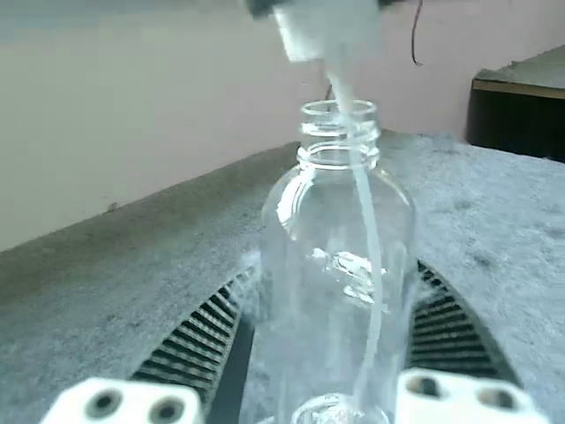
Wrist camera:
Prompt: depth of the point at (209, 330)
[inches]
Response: 4.1

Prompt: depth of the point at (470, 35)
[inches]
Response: 39.7

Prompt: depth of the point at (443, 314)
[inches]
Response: 3.9

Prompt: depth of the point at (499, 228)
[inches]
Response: 16.0

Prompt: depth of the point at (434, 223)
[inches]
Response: 16.6

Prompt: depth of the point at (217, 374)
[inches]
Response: 3.5

